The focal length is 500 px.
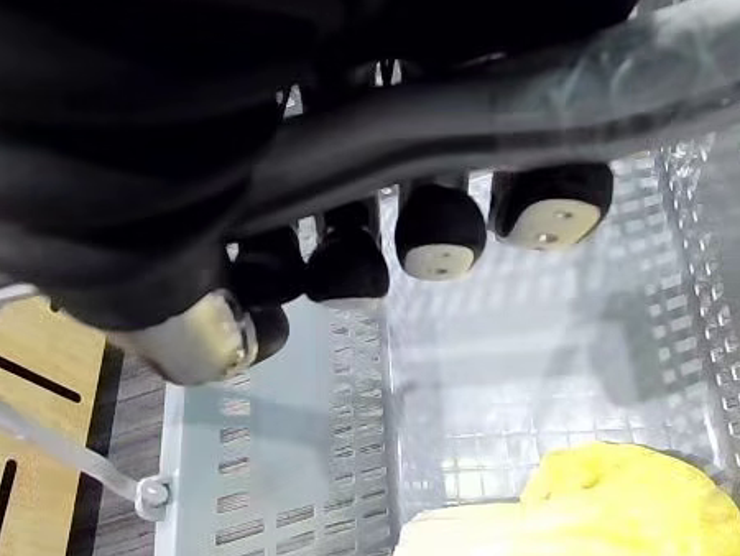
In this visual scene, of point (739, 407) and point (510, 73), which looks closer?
point (510, 73)

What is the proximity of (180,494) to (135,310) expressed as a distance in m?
0.17

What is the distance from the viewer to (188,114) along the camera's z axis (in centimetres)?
5.0

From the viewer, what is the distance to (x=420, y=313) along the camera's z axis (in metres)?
0.38

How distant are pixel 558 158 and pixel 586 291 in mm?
292

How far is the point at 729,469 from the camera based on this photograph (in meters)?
0.27

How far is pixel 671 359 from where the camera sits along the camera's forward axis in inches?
12.04

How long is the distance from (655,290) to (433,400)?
15.9 cm

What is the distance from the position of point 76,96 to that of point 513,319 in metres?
0.34

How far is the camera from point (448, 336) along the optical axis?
36.7 centimetres

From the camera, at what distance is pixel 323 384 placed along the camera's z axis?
0.988 ft

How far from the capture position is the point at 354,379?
330 millimetres

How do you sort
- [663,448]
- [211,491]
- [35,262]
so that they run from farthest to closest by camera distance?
[663,448]
[211,491]
[35,262]

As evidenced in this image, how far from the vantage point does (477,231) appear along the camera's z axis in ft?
0.34

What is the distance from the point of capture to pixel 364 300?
0.12 meters

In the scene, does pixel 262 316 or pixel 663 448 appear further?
pixel 663 448

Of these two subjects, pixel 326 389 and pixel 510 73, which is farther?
pixel 326 389

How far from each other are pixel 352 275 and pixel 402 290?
27.5 centimetres

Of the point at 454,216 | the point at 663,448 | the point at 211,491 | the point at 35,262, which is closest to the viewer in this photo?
the point at 35,262

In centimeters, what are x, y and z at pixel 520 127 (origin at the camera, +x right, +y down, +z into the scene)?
(2.0, -2.0, 6.7)

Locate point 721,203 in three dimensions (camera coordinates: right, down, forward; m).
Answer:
(0.139, -0.030, 0.206)

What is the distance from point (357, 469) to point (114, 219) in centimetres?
29.1

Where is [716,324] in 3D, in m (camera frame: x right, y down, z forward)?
(0.173, 0.024, 0.258)
